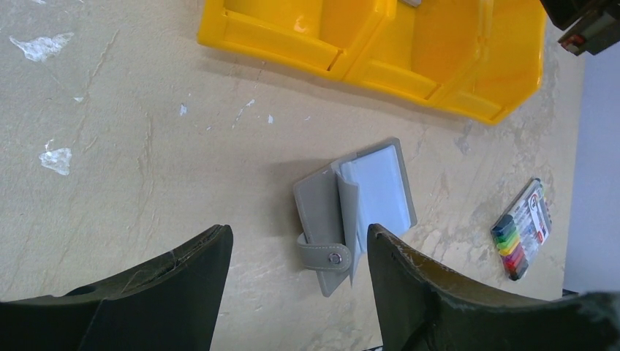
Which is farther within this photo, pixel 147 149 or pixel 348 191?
pixel 348 191

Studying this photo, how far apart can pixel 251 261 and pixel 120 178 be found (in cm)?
12.0

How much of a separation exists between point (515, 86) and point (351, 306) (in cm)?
31.3

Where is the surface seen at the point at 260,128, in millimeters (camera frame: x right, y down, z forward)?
(-46, -43, 268)

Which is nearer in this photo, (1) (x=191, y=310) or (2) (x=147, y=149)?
(1) (x=191, y=310)

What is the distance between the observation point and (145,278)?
0.263ft

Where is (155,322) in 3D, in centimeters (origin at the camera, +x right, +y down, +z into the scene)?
(-3.9, 3.5, 7.7)

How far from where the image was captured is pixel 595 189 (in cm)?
57.9

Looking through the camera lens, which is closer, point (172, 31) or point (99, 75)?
point (99, 75)

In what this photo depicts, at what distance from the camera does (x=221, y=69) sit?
0.815 ft

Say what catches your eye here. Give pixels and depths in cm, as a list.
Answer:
- metal stud (335, 257): 23.9 cm
- small folding card holder (381, 193): 32.3 cm

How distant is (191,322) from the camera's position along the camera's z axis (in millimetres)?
99

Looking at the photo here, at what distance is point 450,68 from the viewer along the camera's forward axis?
0.30m

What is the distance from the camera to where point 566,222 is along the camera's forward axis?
0.59 metres

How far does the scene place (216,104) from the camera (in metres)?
0.25

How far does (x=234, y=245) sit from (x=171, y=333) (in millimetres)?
179

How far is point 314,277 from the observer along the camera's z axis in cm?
30.4
